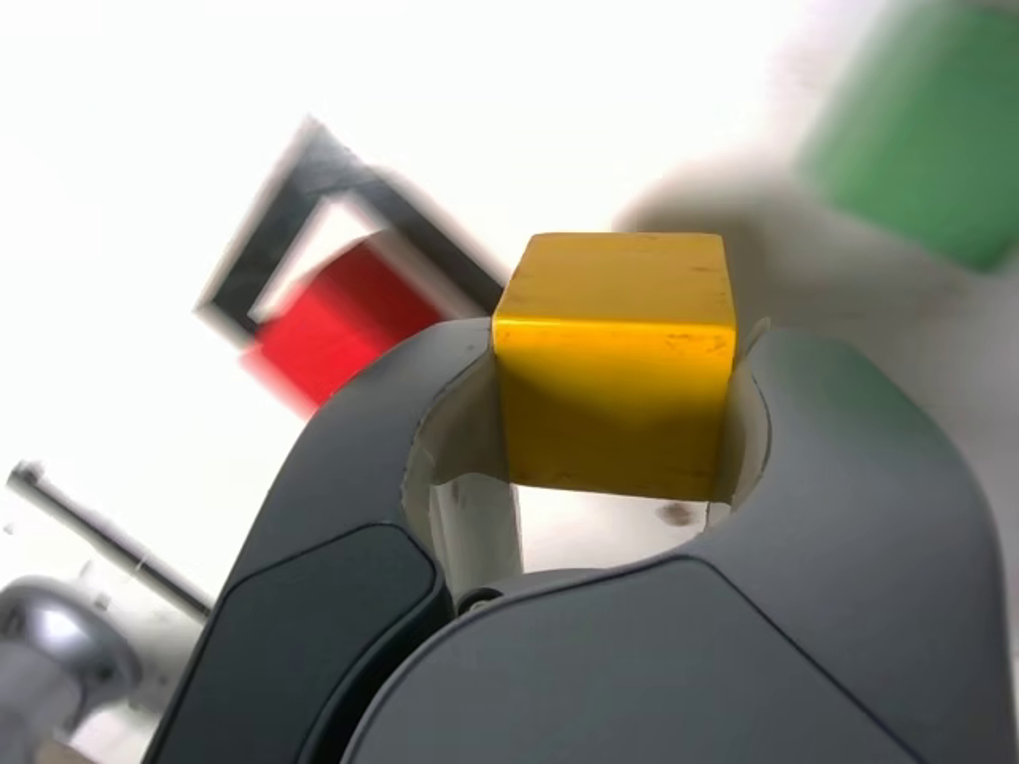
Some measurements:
If a caption for this image read 'the red cube near (x=338, y=315) is on the right, the yellow cube near (x=616, y=360) is on the left', would the caption contain an error? Return JSON.
Answer:
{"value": "yes"}
Suppose the red cube near (x=338, y=315) and the yellow cube near (x=616, y=360) traded spots. Would the red cube near (x=338, y=315) then be farther from the camera than the yellow cube near (x=616, y=360)? Return JSON.
Answer:
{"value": "no"}
If the red cube near (x=338, y=315) and the yellow cube near (x=616, y=360) were packed in a box in reverse order from how the photo shows them, which side would the red cube near (x=338, y=315) be on, left or right? Return JSON.
Answer:
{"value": "right"}
If a robot cleared objects in order of distance from the camera, nearest first, would the yellow cube near (x=616, y=360) be cleared before the red cube near (x=338, y=315)? Return JSON.
Answer:
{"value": "yes"}
